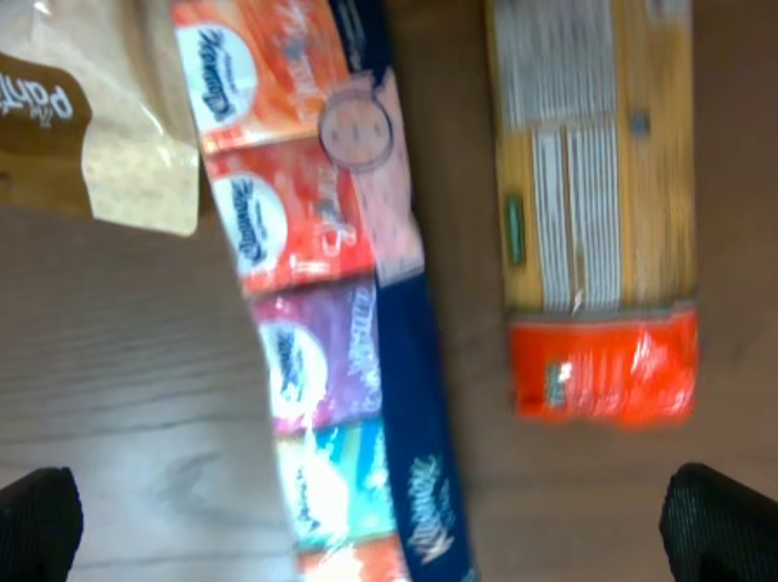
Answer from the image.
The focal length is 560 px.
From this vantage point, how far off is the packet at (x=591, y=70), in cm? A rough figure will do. 22
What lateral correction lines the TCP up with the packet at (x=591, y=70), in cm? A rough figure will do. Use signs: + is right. 9
